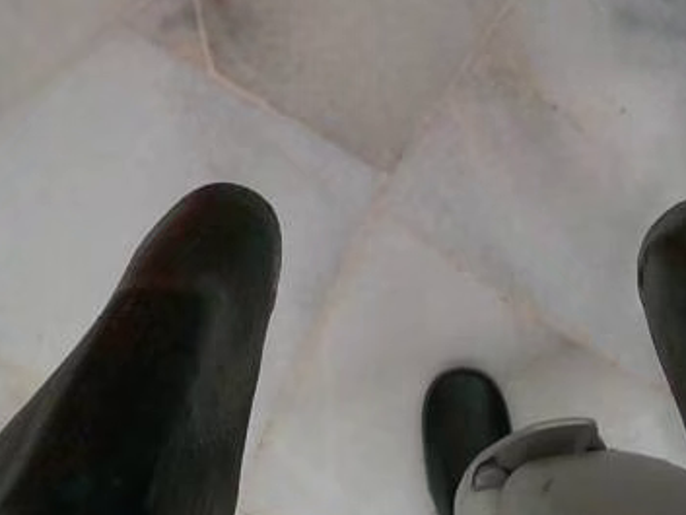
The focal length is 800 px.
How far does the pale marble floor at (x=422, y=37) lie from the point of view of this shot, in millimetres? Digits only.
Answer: 633
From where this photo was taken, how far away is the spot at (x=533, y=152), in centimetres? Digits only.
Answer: 62.4
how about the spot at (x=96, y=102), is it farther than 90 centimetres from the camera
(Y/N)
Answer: N.
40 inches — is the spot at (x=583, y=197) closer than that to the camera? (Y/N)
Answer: Y.
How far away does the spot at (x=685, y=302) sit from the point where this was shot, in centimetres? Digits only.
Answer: 9.0
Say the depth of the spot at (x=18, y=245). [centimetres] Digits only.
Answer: 66.4
